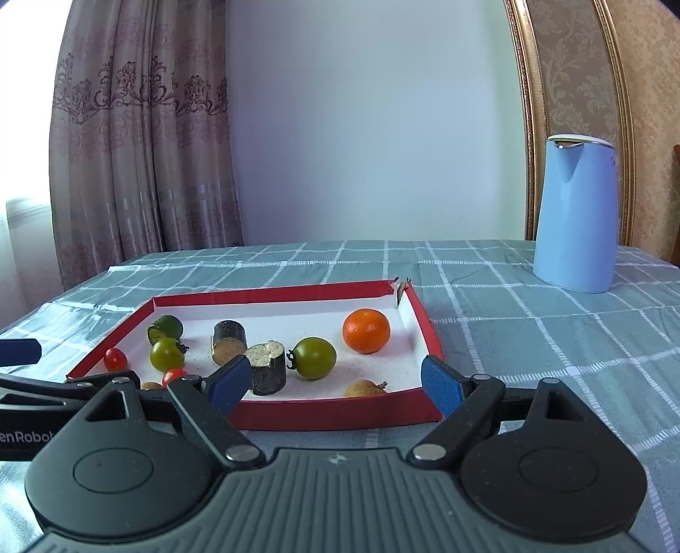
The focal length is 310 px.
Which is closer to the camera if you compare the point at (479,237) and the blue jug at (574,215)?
blue jug at (574,215)
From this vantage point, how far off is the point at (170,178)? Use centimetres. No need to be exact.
101
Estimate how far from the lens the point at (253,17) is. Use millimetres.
1041
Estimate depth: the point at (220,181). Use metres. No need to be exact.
1.32
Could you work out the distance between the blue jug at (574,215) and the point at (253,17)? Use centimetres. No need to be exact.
150
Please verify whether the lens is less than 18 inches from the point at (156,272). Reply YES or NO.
NO
